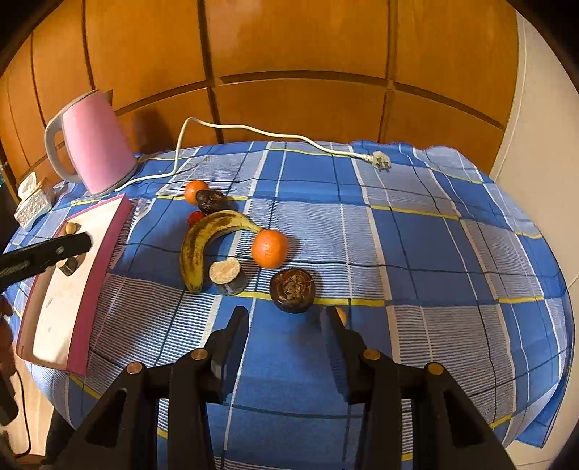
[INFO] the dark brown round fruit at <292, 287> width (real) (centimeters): 4.2
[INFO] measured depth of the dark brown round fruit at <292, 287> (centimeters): 19.7
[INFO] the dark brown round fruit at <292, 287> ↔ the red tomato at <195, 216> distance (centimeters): 16.3
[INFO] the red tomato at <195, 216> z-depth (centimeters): 27.1
